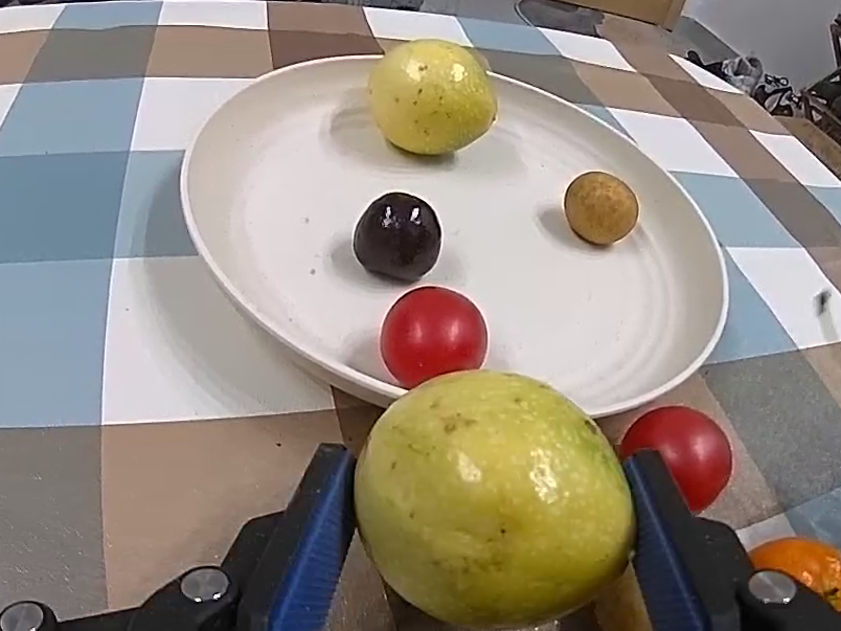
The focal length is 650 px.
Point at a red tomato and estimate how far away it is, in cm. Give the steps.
Pixel: (434, 331)
Edge pixels: (379, 347), (483, 317)
Span in the image = √((483 - 379)² + (347 - 317)²) = 108 px
Actual span ≈ 2.9 cm
Distance = focal length × actual span / span in the image = 650 × 2.9 / 108 = 17.5 cm
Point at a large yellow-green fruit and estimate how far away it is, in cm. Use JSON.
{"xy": [494, 497], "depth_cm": 9.6}
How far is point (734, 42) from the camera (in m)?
2.078
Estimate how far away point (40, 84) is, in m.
0.239
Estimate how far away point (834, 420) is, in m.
0.228
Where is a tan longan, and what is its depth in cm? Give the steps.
Pixel: (598, 206)
Edge pixels: (572, 180), (627, 236)
Span in the image = √((627 - 572)² + (236 - 180)²) = 78 px
Actual span ≈ 3.1 cm
Distance = focal length × actual span / span in the image = 650 × 3.1 / 78 = 25.8 cm
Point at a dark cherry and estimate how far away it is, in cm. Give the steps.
Pixel: (398, 237)
Edge pixels: (384, 280), (412, 194)
Span in the image = √((412 - 384)² + (280 - 194)²) = 90 px
Actual span ≈ 2.8 cm
Distance = focal length × actual span / span in the image = 650 × 2.8 / 90 = 20.2 cm
